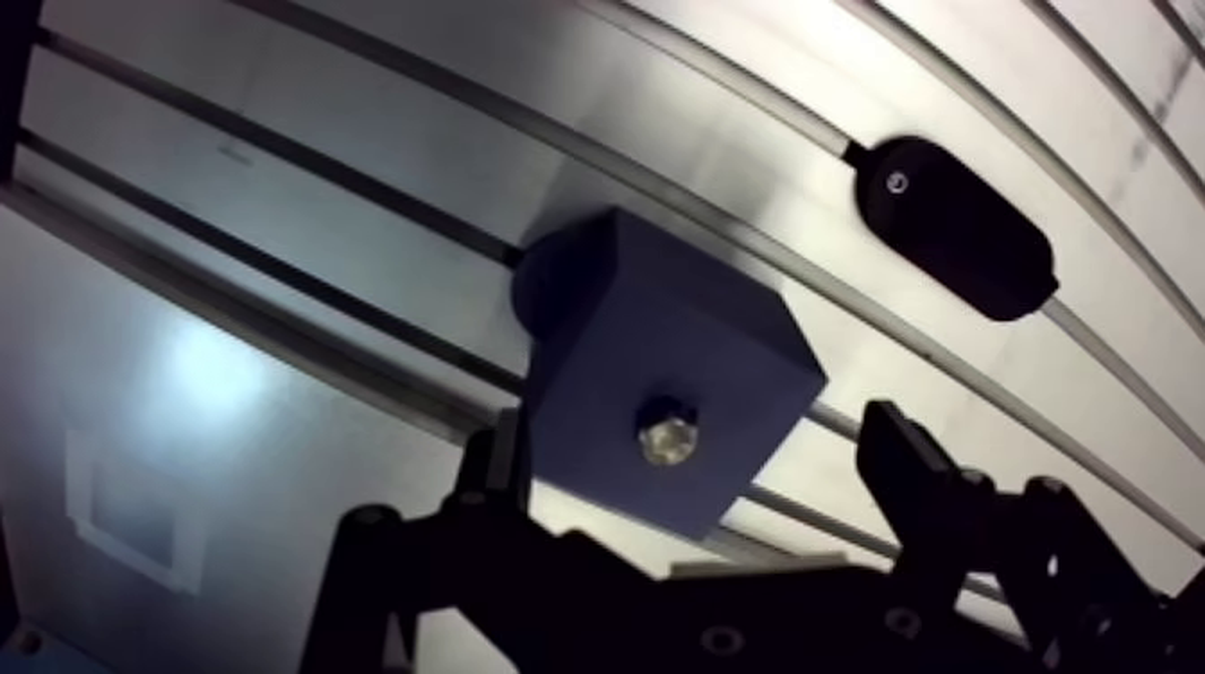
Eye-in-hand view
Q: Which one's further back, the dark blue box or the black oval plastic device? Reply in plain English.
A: Of the dark blue box and the black oval plastic device, the one sitting further away is the black oval plastic device.
